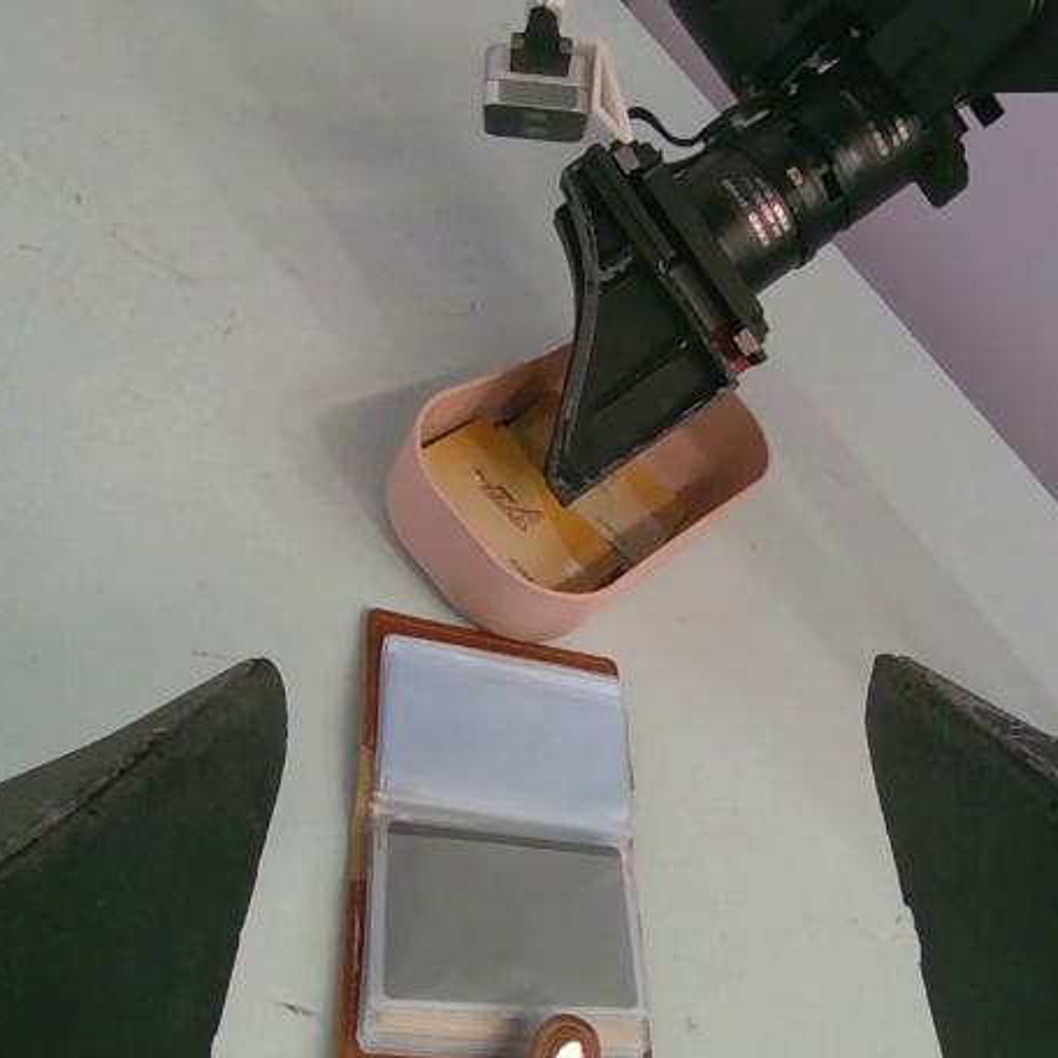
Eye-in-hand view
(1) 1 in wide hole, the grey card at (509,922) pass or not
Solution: No
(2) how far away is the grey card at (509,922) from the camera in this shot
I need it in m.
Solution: 0.313
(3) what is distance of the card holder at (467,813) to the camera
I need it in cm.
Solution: 32.8
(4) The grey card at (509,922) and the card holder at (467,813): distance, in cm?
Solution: 3.7
